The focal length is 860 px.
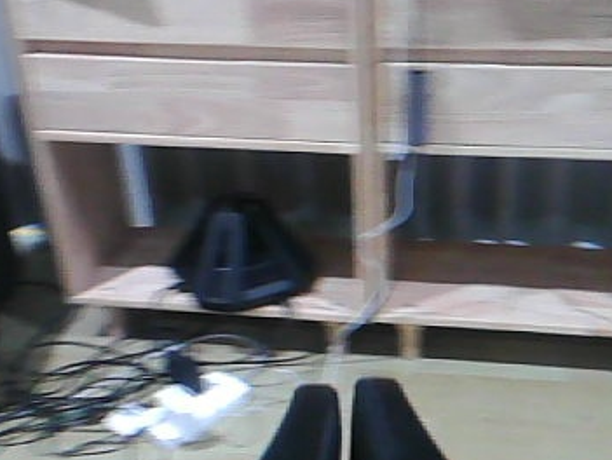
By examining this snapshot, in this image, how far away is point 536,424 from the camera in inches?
58.99

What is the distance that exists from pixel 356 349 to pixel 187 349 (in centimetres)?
33.2

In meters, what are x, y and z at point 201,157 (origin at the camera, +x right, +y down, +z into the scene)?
(-0.226, -0.157, 1.879)

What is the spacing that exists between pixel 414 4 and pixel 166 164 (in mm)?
802

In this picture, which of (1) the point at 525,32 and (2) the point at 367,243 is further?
(2) the point at 367,243

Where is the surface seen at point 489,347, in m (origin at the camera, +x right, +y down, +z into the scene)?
(0.362, 0.233, 1.695)

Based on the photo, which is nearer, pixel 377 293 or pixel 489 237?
pixel 377 293

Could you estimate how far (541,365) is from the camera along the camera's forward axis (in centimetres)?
163.2

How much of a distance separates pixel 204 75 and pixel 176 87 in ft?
0.180

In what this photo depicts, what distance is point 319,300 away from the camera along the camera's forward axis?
5.417 feet

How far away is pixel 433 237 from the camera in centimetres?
187.0

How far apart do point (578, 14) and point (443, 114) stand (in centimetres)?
25.0

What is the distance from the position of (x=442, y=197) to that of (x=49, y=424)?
0.894 metres

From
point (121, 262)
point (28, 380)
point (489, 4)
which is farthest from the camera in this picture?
point (121, 262)

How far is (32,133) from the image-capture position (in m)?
1.531

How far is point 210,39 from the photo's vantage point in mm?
1385

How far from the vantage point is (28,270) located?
2006 millimetres

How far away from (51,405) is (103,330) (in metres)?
0.231

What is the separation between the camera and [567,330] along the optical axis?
1555mm

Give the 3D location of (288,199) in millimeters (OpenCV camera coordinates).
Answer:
(-38, -67, 1901)

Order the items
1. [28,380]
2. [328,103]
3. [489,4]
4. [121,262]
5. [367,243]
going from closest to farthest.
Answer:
[489,4]
[328,103]
[367,243]
[28,380]
[121,262]

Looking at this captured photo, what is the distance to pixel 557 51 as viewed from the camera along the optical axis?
4.249ft

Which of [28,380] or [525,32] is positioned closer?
[525,32]
